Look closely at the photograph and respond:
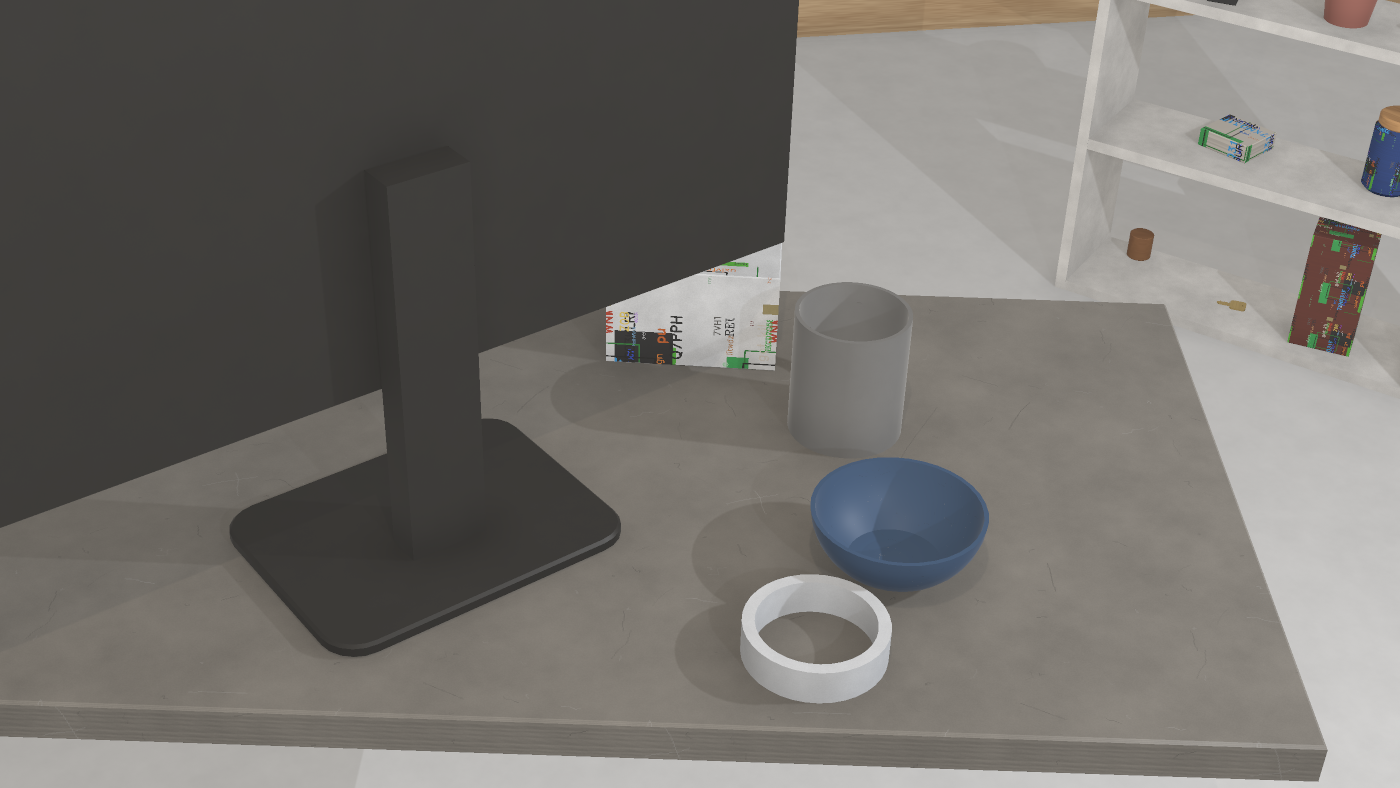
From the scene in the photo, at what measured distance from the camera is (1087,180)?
2772 millimetres

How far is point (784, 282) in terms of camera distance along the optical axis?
284.7cm

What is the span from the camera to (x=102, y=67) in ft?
3.083

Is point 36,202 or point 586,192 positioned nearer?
point 36,202

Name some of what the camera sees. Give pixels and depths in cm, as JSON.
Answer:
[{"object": "monitor", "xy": [359, 254], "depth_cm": 109.4}, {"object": "bowl", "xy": [898, 522], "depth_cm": 125.2}]

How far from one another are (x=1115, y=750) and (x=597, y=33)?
0.528m

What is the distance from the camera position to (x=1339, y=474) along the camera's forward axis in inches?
97.32

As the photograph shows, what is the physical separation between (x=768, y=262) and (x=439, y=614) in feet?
1.289

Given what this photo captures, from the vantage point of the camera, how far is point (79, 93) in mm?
938

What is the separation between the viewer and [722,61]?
120.3cm

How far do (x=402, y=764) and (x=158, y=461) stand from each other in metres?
0.977

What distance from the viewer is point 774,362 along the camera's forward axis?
1.413m

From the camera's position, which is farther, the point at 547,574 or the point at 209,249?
the point at 547,574

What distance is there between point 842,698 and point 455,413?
11.65 inches

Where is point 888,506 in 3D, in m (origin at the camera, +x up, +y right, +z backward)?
(-0.076, 0.127, -1.255)

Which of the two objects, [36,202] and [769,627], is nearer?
[36,202]

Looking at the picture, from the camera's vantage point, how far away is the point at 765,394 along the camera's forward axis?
139.0 centimetres

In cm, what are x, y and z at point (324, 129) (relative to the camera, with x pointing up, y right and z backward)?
(14.7, -20.9, -103.9)
